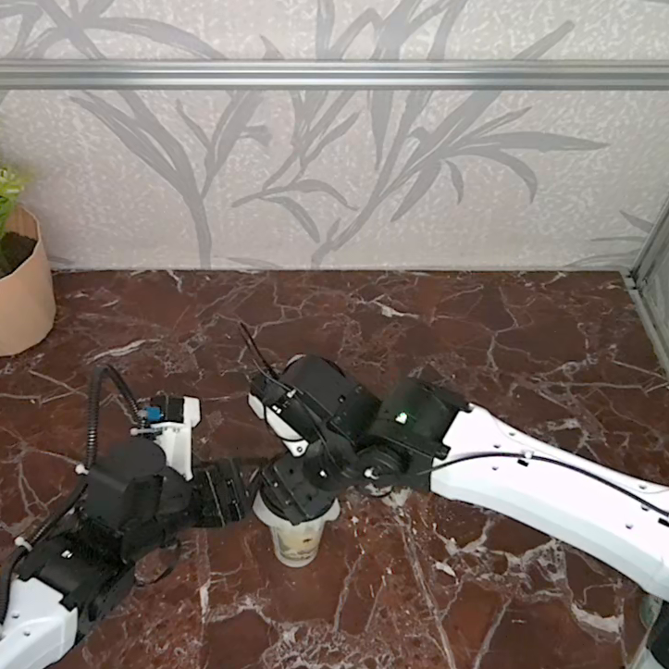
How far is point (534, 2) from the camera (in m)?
0.907
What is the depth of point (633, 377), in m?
1.090
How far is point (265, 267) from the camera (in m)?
1.246
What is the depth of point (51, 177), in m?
1.114
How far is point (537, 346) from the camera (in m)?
1.132
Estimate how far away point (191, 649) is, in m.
0.828
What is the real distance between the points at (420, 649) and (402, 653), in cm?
2.4
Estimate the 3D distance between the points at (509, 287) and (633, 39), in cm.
43.2
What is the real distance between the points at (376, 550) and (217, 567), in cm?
21.1
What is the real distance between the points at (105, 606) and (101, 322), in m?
0.639
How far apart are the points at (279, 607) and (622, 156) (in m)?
0.867
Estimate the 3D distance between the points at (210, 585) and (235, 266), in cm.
58.0
